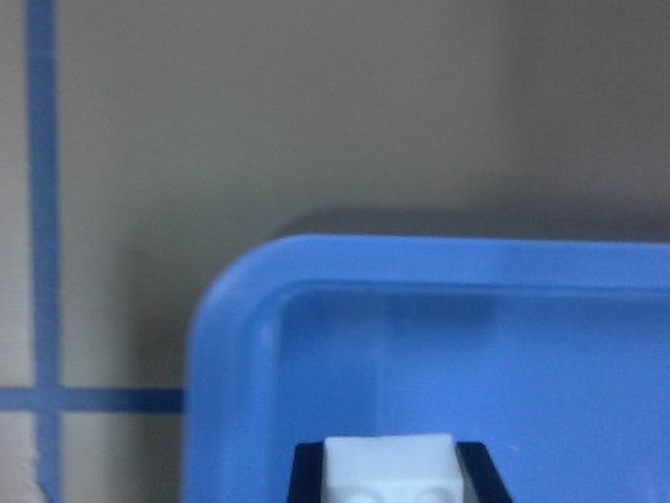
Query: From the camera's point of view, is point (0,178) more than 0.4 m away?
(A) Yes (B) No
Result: (B) No
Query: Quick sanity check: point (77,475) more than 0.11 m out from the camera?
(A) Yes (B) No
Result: (A) Yes
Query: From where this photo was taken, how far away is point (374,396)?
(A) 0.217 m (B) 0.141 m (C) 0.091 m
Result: (A) 0.217 m
